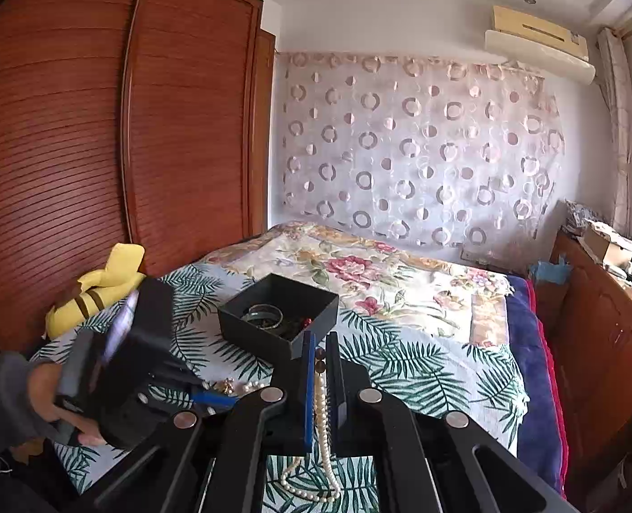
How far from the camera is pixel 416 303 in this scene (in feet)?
3.327

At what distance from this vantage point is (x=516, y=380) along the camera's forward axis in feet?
0.978

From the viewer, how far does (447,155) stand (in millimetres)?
1768

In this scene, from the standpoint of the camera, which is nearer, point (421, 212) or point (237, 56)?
point (237, 56)

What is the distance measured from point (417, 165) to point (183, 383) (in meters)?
2.057

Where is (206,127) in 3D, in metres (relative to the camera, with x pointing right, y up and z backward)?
(-0.504, 0.600, -1.111)

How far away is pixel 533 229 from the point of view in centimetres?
158.1

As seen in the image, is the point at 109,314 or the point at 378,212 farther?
the point at 378,212

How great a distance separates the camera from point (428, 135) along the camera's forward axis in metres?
1.778

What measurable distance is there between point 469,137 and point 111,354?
214.7 cm

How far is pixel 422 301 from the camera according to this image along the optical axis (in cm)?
102.4

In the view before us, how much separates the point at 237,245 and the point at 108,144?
808 millimetres

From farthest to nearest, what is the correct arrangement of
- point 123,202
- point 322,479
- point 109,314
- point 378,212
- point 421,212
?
point 378,212 > point 421,212 > point 123,202 > point 109,314 > point 322,479

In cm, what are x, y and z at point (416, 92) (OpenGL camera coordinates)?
(72.8, 122.3, -169.4)

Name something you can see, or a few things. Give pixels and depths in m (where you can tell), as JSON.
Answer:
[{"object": "black box", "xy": [279, 315], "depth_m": 0.414}, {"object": "pearl necklace", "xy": [322, 441]}]

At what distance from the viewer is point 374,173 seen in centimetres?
206.4

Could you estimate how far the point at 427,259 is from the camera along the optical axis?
139.4 cm

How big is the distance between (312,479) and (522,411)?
287mm
